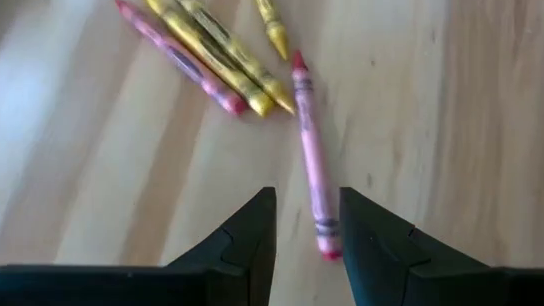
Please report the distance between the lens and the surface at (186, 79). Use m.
approx. 0.157m

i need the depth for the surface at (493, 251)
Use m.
approx. 0.124m

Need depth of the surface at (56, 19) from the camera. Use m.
approx. 0.172m

